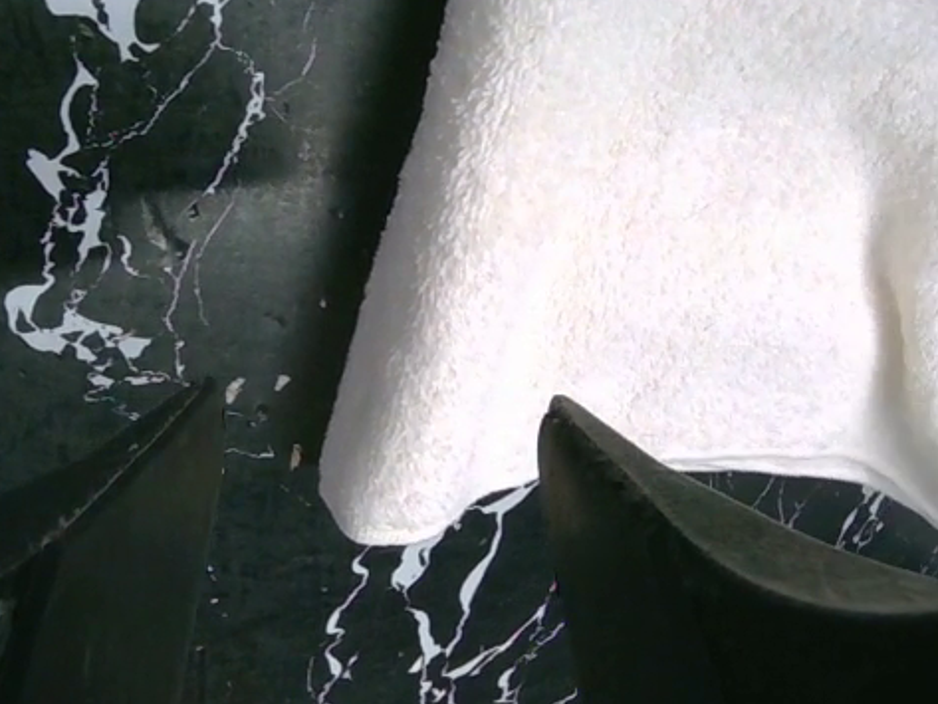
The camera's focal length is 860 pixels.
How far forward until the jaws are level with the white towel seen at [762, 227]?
8.8 cm
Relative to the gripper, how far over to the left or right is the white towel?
10.6 cm right
